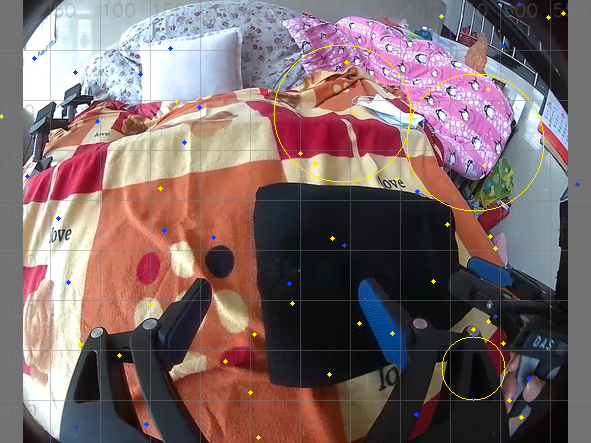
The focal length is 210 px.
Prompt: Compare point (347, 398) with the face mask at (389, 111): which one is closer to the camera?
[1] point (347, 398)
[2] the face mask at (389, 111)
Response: 1

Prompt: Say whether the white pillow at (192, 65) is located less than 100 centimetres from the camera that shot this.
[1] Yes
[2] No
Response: 1

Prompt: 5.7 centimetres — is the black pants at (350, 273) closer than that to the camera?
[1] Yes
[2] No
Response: 2

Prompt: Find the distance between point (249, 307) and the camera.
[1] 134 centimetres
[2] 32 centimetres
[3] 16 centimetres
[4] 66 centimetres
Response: 3

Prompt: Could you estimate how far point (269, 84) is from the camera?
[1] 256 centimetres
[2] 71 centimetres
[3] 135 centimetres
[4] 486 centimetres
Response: 2

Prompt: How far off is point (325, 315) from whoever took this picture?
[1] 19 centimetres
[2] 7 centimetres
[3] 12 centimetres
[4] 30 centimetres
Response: 3

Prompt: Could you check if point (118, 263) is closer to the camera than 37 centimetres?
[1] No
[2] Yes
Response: 2

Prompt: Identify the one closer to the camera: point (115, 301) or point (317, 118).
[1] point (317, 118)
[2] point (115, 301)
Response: 2

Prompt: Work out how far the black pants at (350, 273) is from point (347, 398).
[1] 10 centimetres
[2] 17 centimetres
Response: 1

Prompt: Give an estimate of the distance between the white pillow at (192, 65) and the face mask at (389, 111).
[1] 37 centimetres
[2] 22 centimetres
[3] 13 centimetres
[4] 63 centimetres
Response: 4

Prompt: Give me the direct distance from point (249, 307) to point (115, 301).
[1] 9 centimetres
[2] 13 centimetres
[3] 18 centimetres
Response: 2

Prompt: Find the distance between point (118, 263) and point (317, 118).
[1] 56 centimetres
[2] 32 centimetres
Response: 2

